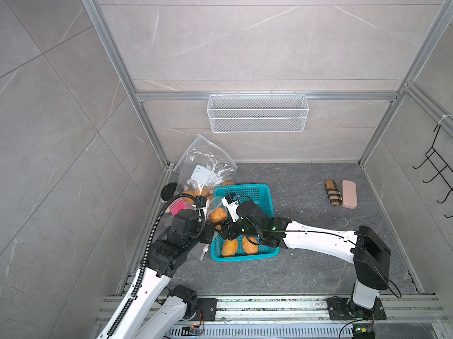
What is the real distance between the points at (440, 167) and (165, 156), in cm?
129.8
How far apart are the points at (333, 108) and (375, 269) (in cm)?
78.8
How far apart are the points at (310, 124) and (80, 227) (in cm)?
102.9
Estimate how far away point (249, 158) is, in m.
1.244
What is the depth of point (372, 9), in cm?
71.7
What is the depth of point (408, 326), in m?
0.728
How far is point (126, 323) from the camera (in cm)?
40.5
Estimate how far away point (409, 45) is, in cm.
80.1
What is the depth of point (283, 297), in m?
0.790
